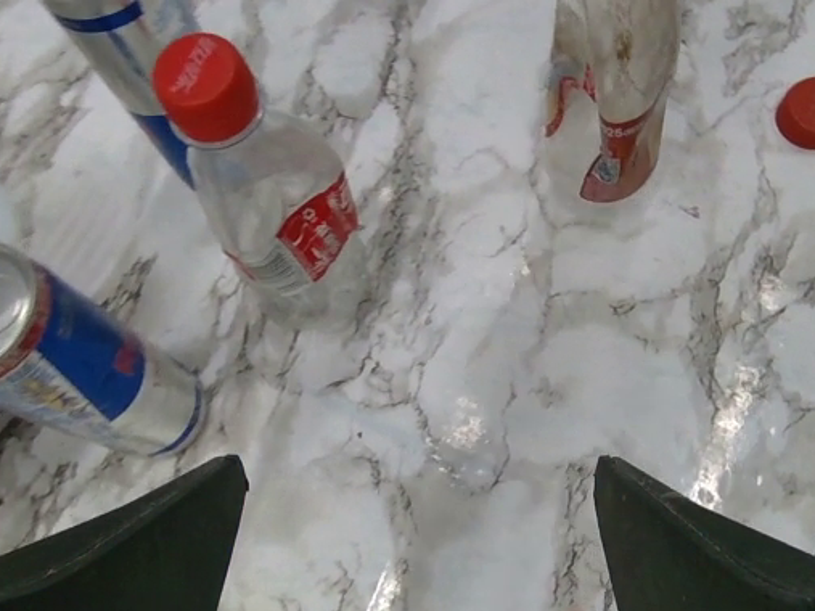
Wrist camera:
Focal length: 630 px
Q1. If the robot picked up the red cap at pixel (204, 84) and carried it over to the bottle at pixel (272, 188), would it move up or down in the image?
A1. down

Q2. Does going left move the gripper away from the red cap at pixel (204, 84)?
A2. Nope.

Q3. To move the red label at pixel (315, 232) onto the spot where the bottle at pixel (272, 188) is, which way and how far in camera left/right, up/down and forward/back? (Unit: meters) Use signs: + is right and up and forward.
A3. [-0.011, 0.010, -0.023]

